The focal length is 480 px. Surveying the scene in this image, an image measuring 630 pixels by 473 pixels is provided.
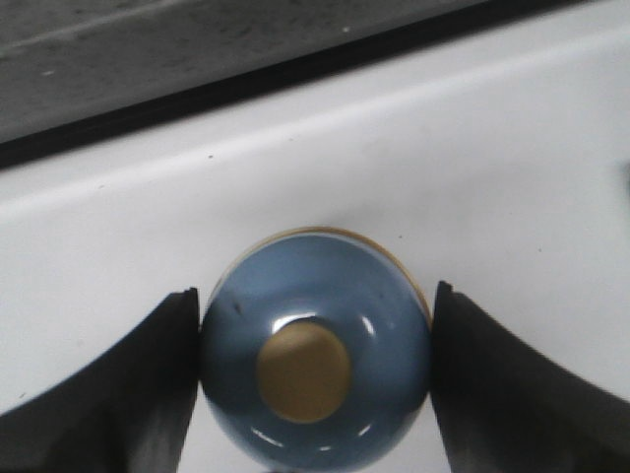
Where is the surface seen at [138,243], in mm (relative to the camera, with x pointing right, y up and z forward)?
(-79, -13, 216)

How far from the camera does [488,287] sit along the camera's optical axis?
0.703 feet

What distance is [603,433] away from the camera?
63 mm

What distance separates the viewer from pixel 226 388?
10.2cm

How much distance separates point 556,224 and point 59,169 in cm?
22.4

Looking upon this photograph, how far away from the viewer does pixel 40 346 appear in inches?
8.32

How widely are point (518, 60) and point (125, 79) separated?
17.2 cm

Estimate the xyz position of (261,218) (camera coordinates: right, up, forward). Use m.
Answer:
(-0.025, -0.002, 0.217)

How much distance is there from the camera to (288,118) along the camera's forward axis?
0.22 m

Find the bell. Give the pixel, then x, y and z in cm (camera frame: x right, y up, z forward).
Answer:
[315, 355], at (0.0, -2.8, 9.7)

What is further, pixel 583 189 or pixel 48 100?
pixel 583 189

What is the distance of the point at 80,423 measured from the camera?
6.7 cm

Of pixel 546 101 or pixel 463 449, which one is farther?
pixel 546 101

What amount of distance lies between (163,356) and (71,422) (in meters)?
0.03

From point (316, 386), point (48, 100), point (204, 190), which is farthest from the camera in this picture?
point (204, 190)

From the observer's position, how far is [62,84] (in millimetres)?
142

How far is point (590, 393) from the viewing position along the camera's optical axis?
7.3 cm

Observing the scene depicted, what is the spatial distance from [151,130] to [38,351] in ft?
0.35
